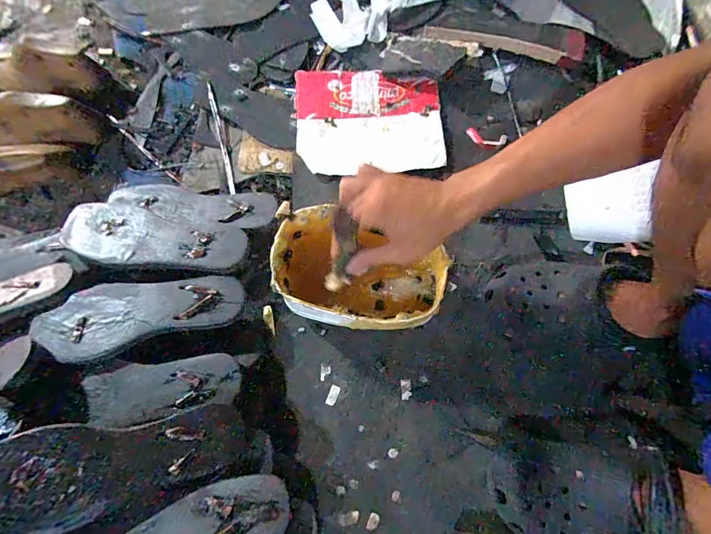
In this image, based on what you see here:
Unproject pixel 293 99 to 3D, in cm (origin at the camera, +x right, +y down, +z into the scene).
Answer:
(-10.1, -27.2, 63.4)

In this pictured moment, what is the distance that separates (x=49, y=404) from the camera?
0.390 meters

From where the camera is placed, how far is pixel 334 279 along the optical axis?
443 millimetres

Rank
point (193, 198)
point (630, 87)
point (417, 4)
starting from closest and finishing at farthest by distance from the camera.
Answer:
point (630, 87), point (193, 198), point (417, 4)

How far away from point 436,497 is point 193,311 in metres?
0.346

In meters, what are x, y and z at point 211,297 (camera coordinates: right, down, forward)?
(-0.172, 0.036, 0.465)

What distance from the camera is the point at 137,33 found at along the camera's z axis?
670 mm

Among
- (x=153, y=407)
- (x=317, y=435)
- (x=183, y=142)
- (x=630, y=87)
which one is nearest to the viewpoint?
(x=630, y=87)

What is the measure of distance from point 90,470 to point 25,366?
0.129 metres

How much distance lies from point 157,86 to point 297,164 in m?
0.290

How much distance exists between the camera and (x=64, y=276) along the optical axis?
473 mm

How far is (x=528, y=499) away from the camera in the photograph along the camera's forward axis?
409mm

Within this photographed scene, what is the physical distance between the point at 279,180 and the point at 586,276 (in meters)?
0.429

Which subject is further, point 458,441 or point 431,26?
point 431,26

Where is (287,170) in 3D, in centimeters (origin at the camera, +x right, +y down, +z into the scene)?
(-10.1, -14.3, 58.2)

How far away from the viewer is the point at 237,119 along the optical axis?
618mm

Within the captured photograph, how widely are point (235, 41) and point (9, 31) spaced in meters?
0.401

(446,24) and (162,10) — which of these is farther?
(162,10)

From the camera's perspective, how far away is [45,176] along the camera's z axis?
0.559m

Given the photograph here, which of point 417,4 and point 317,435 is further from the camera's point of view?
point 417,4

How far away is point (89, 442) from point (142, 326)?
0.124m

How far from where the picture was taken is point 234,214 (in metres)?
0.527

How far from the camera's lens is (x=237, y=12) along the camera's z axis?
0.704 m
